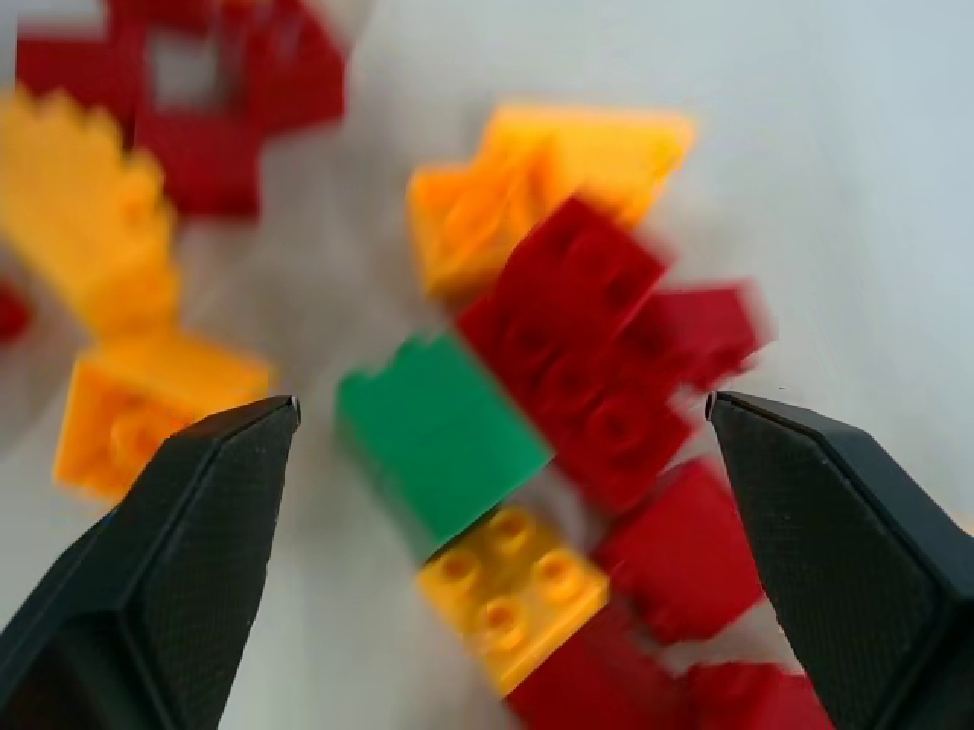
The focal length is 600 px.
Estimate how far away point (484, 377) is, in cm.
13.3
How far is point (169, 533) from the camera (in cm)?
6.2
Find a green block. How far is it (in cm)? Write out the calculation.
Position in the image: (439, 429)
Opposite edges: (381, 368), (488, 510)
Span in the image = sqrt((488 - 381)^2 + (510 - 368)^2) = 178 px
Real span ≈ 3.8 cm
Distance from the camera = focal length * real span / span in the image = 600 * 3.8 / 178 = 12.8 cm
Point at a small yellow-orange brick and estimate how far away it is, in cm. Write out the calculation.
Position in the image: (509, 589)
Opposite edges: (461, 634), (563, 540)
Span in the image = sqrt((563 - 461)^2 + (634 - 540)^2) = 139 px
Real span ≈ 2.9 cm
Distance from the camera = focal length * real span / span in the image = 600 * 2.9 / 139 = 12.5 cm
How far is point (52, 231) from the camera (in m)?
0.123
